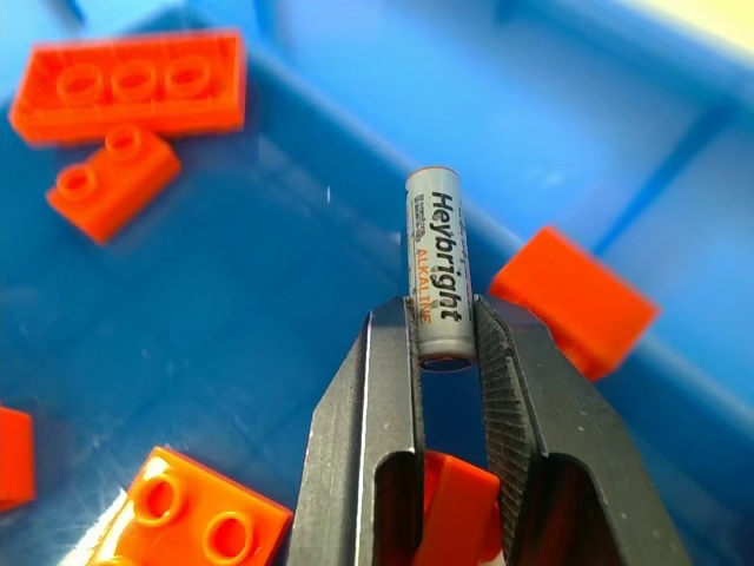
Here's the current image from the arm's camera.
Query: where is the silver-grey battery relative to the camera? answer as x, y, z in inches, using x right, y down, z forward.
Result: (0.6, -0.2, 4.0)
